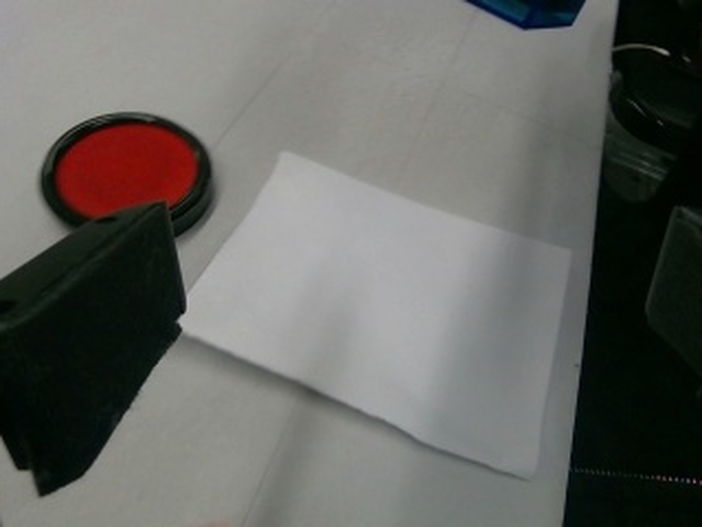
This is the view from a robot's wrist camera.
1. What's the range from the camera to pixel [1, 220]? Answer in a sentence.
I'd estimate 209 millimeters.
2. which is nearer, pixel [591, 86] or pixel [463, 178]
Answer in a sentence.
Pixel [463, 178] is closer to the camera.
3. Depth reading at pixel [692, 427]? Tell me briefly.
Somewhere near 204 millimeters.
